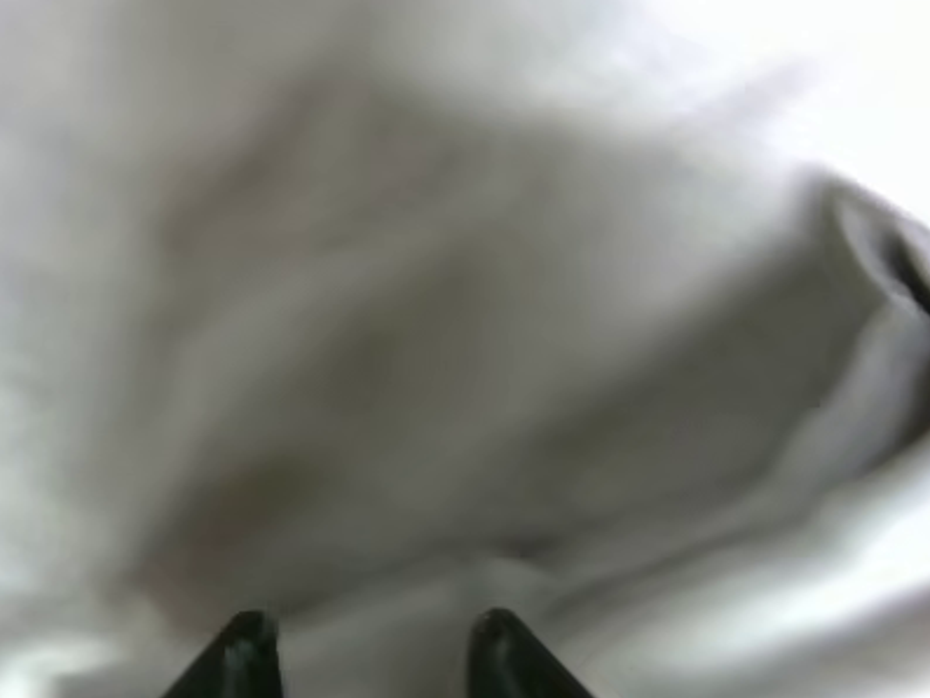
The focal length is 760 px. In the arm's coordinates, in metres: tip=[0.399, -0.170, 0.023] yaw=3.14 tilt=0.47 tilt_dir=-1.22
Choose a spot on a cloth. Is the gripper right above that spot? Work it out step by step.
Cloth: at (319, 293)
Spot straight below the gripper: (399, 586)
Error right in the picture ~ -0.013 m
Error up in the picture ~ 0.047 m
Picture right, in the arm's axes = (cos(yaw), sin(yaw)) = (cos(3.14), sin(3.14)) = (-1.000, 0.002)
Picture up, in the arm's axes = (-sin(yaw), cos(yaw)) = (-0.002, -1.000)
Move = error right * picture right + error up * picture up = -0.013 * (-1.000, 0.002) + 0.047 * (-0.002, -1.000) = (0.013, -0.047) m
New position = tip + move = (0.399, -0.170) + (0.013, -0.047) = (0.412, -0.217) m
Distance to move = sqrt(0.013**2 + (-0.047)**2) = 0.049 m
Lined up (within 0.02 m)? 0.049 >= 0.02, so no
